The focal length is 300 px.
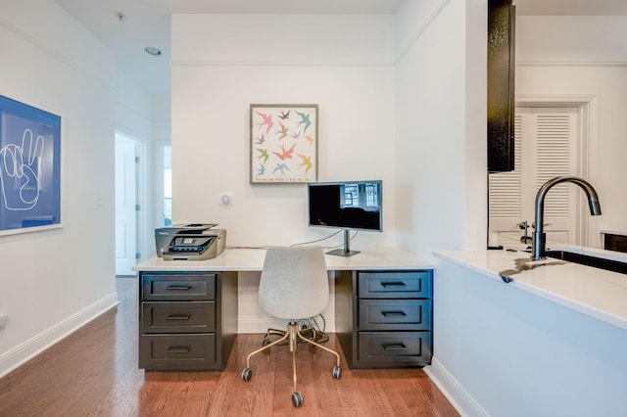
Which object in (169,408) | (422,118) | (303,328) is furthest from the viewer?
(303,328)

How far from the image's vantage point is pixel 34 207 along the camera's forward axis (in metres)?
2.24

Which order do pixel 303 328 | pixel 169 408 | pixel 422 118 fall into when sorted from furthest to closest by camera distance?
pixel 303 328
pixel 422 118
pixel 169 408

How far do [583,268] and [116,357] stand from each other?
2952mm

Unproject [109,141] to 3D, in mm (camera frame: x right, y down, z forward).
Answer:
(-2250, -739, 3262)

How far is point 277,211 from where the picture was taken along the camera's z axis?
2.68 metres

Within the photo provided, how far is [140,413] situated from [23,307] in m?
1.33

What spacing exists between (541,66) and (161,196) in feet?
16.4

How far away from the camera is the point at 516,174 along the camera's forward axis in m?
2.56

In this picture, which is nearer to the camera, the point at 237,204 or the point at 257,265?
the point at 257,265

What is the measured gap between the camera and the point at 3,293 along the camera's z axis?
2.01 metres

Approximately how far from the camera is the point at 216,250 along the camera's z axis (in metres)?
2.23

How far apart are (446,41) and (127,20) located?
272cm

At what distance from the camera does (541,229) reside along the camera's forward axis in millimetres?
1358

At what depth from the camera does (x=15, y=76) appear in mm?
2102

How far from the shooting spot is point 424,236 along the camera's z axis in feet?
6.97

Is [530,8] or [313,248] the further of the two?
[530,8]

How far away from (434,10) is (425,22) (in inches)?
4.8

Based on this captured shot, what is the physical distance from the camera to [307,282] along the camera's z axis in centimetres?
182

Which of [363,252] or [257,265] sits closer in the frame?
[257,265]

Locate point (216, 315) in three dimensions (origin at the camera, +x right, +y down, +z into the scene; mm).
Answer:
(-655, 720, 1988)

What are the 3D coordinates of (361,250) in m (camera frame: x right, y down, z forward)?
(0.41, 0.36, 2.54)

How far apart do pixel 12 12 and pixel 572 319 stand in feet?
11.9
